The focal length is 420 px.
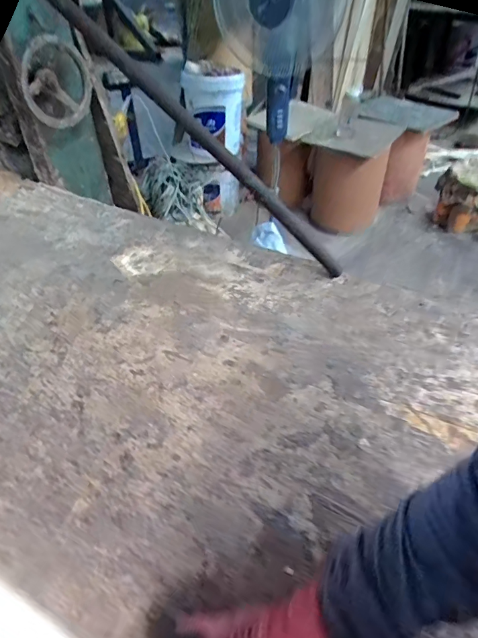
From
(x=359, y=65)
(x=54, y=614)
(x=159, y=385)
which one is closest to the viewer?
(x=54, y=614)

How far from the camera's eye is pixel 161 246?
81.5cm

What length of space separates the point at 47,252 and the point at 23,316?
174mm

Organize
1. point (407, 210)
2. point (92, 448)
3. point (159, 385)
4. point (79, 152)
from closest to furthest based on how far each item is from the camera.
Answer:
point (92, 448) < point (159, 385) < point (79, 152) < point (407, 210)

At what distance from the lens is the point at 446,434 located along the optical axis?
51.9 centimetres

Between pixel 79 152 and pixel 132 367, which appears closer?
pixel 132 367

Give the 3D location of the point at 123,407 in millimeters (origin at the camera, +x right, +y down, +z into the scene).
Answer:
(-151, 116, 551)

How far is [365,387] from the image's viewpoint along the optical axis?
0.568 meters

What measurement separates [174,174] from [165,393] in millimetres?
1129

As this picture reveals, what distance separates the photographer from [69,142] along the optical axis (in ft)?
3.236

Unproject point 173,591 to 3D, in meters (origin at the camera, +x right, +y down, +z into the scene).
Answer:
(-0.063, 0.262, 0.402)

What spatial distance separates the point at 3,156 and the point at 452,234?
7.690 ft

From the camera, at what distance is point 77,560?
0.423 metres

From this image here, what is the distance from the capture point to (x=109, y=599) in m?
0.399

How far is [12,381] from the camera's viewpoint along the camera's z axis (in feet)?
1.918

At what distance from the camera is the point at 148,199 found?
1563 mm

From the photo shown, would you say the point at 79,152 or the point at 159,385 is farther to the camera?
the point at 79,152

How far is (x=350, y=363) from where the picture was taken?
594 millimetres

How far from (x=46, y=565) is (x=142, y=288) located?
16.80 inches

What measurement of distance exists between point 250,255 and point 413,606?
599mm

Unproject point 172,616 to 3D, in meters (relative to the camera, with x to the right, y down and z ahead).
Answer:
(-0.062, 0.275, 0.387)

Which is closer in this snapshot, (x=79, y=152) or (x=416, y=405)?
(x=416, y=405)

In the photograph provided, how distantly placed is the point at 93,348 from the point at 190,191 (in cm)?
110.5
